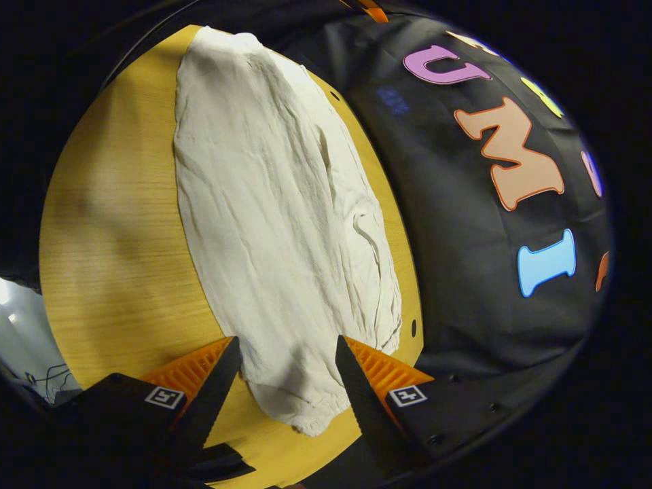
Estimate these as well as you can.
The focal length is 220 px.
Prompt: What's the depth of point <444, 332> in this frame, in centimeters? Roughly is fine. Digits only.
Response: 65

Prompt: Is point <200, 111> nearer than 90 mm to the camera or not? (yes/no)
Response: no

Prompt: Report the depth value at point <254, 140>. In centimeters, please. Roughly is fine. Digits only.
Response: 20

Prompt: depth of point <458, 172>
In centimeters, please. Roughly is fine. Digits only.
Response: 58

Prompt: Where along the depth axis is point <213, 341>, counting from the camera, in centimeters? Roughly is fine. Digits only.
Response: 12

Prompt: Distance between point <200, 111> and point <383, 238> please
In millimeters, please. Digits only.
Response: 407

